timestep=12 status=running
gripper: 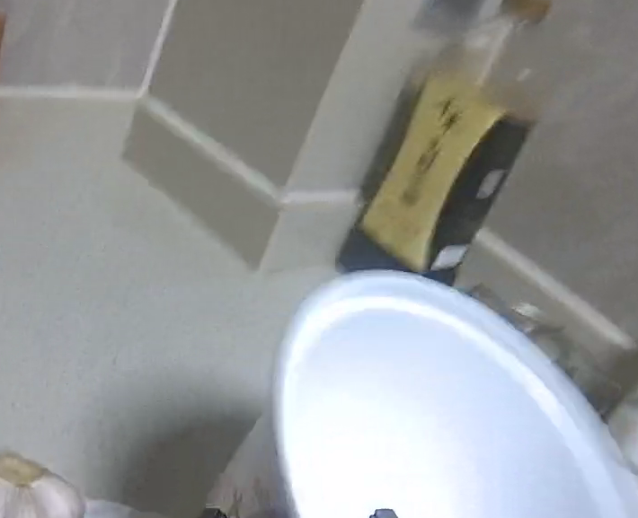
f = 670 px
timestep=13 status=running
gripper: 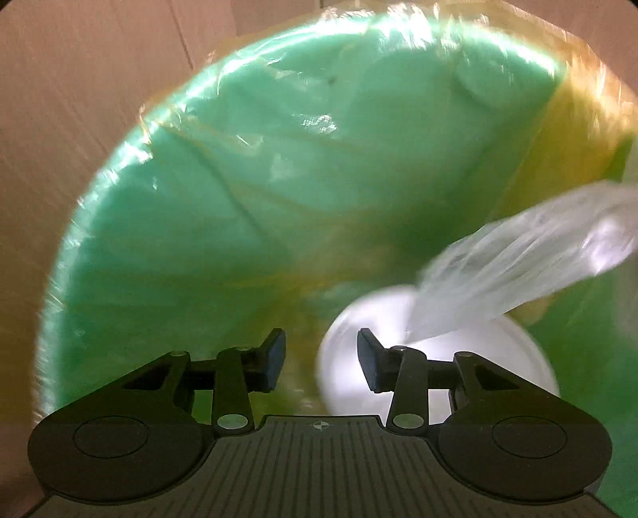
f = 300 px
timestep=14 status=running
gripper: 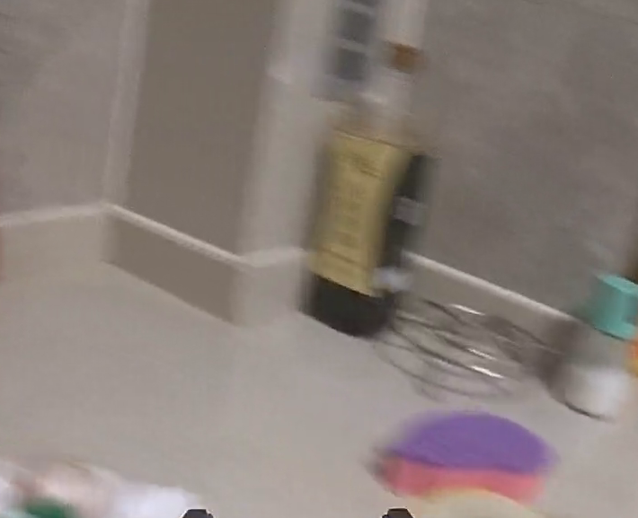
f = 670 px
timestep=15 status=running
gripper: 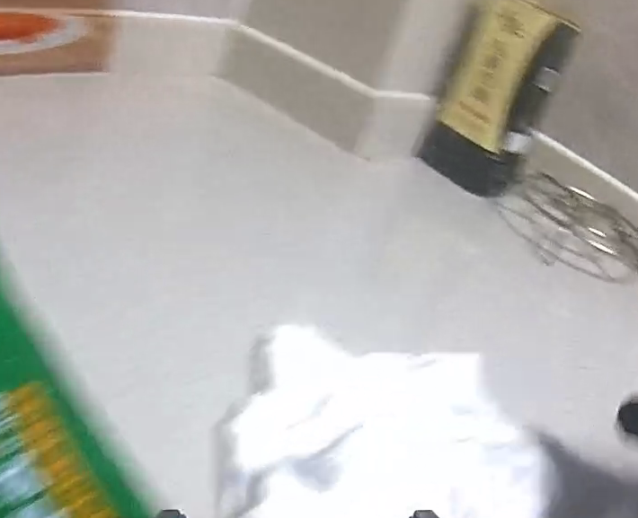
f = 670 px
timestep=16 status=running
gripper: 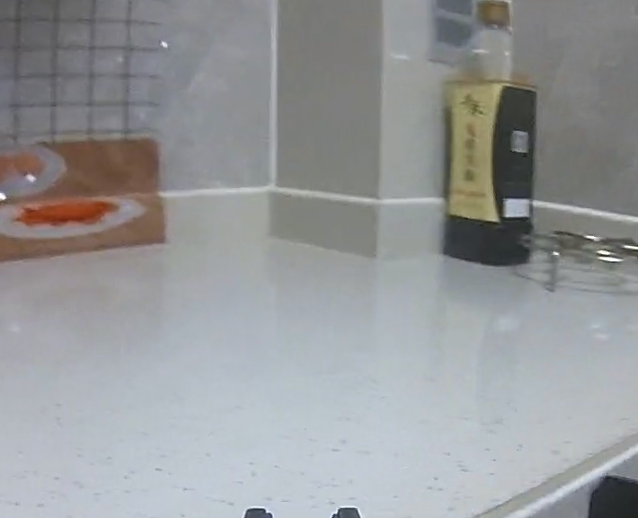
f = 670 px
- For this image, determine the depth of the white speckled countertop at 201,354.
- About 34.5 cm
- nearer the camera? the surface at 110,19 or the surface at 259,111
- The surface at 110,19
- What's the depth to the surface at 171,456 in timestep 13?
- About 4.5 cm
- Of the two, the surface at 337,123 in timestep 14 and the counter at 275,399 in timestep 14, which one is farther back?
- The surface at 337,123 in timestep 14
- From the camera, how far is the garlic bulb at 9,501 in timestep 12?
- About 20.0 cm
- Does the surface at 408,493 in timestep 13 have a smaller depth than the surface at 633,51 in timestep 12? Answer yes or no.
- Yes
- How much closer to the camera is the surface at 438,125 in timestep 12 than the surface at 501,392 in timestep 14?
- 8.1 cm
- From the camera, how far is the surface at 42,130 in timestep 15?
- About 43.4 cm
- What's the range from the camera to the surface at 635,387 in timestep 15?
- About 39.5 cm
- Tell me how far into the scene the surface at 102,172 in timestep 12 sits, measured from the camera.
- About 54.6 cm
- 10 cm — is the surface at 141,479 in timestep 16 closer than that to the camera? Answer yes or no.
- No
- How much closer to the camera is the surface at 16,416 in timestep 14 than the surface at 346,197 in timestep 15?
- 9.9 cm
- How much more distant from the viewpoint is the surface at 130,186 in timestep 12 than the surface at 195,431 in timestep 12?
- About 21.6 cm
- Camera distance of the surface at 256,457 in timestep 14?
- About 40.2 cm
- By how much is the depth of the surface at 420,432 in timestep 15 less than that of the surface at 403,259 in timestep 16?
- 37.3 cm
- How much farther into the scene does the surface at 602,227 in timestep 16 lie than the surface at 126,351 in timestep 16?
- About 31.7 cm
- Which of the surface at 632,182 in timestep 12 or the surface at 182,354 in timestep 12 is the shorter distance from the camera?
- The surface at 182,354 in timestep 12
